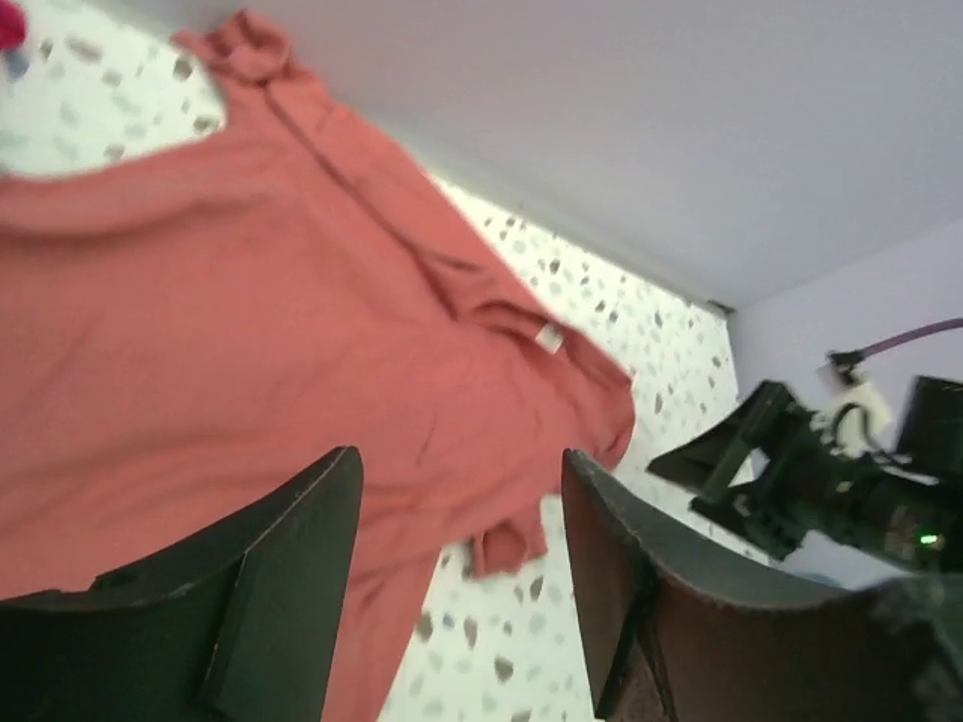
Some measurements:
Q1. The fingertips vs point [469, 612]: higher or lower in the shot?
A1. The fingertips are higher in the shot.

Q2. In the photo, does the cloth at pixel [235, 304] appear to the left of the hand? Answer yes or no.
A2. yes

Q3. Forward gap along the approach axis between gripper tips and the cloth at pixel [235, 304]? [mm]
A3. Looks like 214 millimeters.

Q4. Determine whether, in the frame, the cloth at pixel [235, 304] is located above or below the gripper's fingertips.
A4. The cloth at pixel [235, 304] appears above the gripper's fingertips in the frame.

